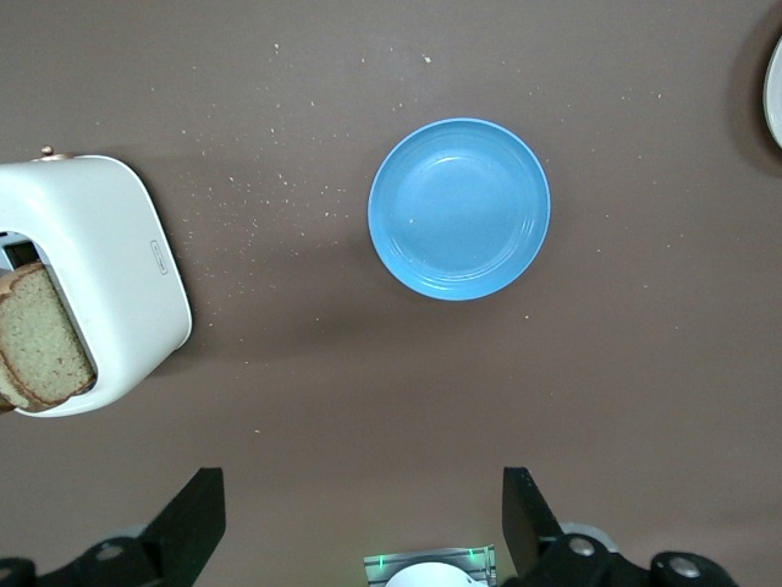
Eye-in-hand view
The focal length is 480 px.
How big a vertical shift, in the gripper's own frame, aims the gripper at the round blue plate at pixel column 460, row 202?
1) 137mm down
2) 137mm up
2

Do you know how far the fingertips are from the slice at pixel column 44, row 363?
1) 337mm
2) 156mm
3) 72mm
1

Horizontally speaking, is the round blue plate right of the tool tip?
1) Yes
2) No
1

